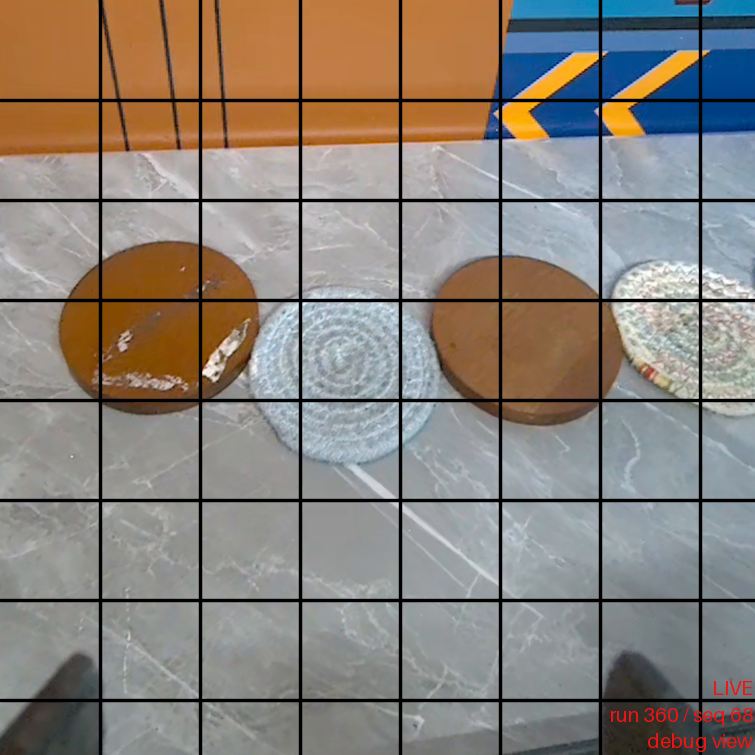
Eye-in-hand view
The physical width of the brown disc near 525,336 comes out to 0.109 m.
